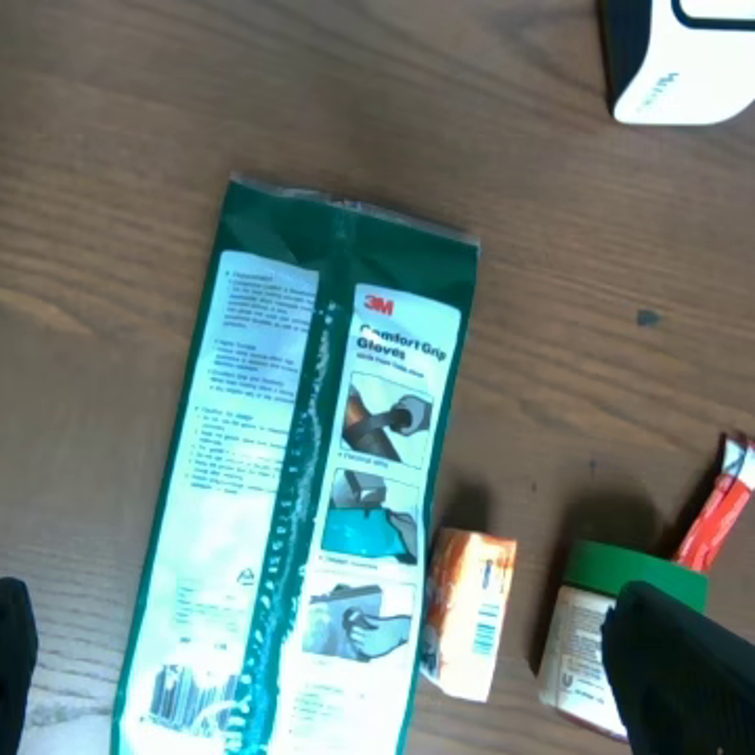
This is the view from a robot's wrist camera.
**Question:** Which way, right or left, is the wrong direction to pan the camera to centre the green-lidded jar?
**Answer:** left

**Question:** Scanning the picture left to right like English text, which would you reach first, the green glove package or the green-lidded jar?
**Answer:** the green glove package

